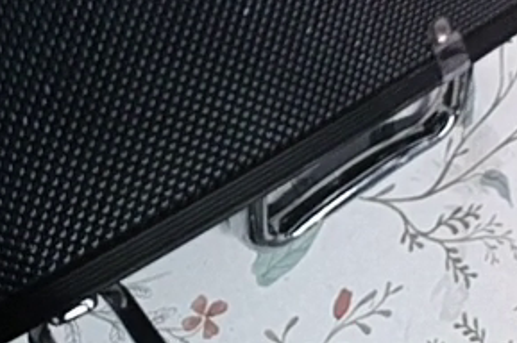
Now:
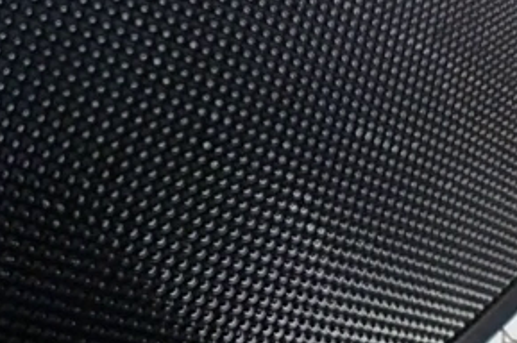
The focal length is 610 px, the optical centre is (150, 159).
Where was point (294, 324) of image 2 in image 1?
[75, 114]
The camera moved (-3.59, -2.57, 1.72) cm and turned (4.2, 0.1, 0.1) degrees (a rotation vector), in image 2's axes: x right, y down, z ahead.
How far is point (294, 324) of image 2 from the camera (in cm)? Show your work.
Match in image 1: (75, 114)
Lens distortion: too large to triangulate
Depth: about 9.1 cm
